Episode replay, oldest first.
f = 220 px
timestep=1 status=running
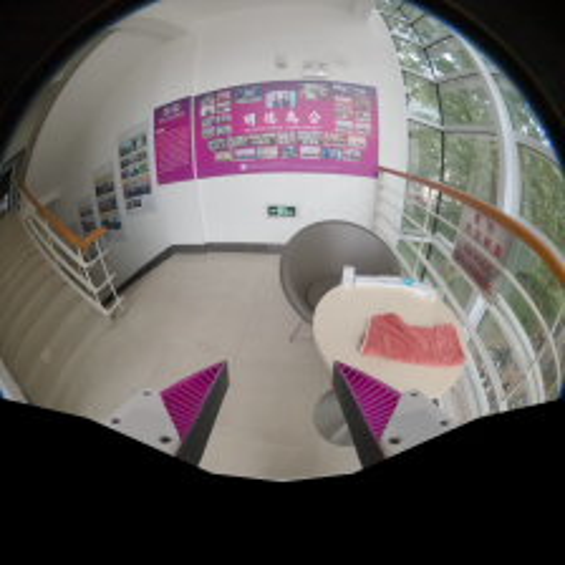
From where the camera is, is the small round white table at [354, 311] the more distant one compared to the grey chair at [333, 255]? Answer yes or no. no
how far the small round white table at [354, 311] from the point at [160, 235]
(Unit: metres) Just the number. 3.14
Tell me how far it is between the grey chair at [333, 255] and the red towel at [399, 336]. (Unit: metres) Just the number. 0.96
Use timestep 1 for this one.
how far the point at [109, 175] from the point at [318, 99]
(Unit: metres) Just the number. 3.29
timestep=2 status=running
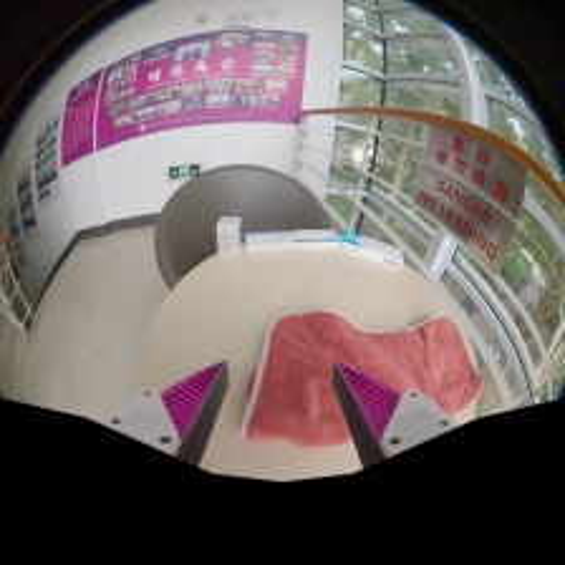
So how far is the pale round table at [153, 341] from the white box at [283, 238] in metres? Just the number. 0.35
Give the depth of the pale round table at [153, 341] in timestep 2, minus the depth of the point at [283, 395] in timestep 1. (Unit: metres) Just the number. -0.98
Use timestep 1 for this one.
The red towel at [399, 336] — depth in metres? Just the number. 0.59
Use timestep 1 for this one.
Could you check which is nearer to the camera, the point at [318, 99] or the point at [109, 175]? point at [318, 99]
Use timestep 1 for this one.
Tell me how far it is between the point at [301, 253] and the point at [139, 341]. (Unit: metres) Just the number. 1.56
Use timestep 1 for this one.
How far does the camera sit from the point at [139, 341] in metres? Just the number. 1.59
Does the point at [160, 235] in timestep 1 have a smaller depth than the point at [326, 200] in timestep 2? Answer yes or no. no
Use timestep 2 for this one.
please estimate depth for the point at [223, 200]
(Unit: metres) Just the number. 0.98
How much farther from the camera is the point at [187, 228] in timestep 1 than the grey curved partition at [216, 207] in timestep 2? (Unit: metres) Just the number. 1.86
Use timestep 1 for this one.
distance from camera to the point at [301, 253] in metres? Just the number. 1.42
